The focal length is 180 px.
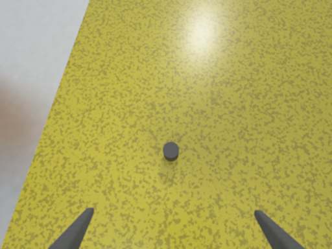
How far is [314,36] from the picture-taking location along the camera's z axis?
0.927 feet

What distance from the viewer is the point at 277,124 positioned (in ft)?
0.76

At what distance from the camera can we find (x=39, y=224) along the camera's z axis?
0.20 meters

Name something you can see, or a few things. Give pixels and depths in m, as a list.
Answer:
- cap [171, 151]: 0.200 m

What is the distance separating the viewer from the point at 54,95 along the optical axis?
4.319 ft

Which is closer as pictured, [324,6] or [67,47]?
[324,6]

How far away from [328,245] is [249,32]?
288 millimetres

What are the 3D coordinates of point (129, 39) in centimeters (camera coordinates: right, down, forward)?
(-5.8, -13.5, 29.4)

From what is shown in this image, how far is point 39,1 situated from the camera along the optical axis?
1.72 m

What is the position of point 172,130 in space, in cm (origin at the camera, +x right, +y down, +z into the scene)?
(0.8, 0.8, 23.2)

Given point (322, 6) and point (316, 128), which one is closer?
point (316, 128)

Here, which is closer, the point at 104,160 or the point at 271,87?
the point at 104,160

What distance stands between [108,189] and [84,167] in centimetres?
4.1

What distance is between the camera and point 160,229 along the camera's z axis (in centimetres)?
19.1

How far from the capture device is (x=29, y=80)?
1.38m

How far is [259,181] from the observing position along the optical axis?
20.5cm

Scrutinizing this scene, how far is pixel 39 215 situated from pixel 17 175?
3.940 feet

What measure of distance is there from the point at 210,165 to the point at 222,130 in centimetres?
4.8
